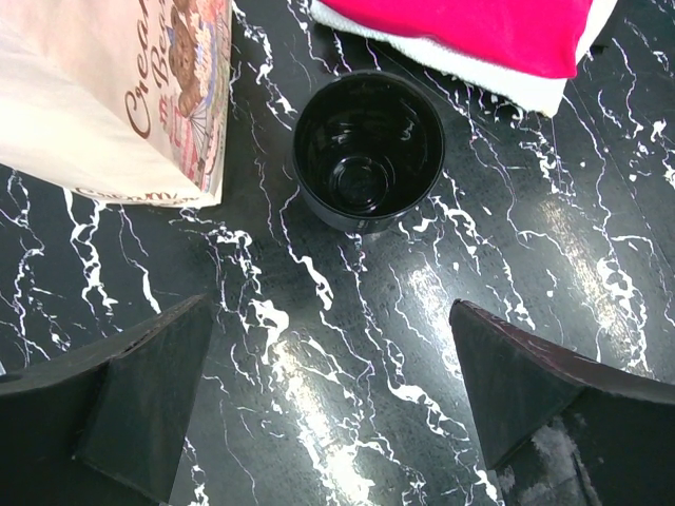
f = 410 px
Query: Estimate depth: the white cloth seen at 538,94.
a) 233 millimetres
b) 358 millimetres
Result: b
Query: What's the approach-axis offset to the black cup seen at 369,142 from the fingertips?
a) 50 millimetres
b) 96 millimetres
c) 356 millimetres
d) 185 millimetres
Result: d
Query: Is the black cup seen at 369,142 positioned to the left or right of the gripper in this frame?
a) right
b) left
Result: a
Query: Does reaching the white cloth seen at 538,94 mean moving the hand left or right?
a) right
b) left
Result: a
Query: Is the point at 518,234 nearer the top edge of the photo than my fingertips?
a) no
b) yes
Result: b
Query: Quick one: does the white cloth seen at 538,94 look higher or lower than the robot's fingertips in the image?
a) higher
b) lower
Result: a
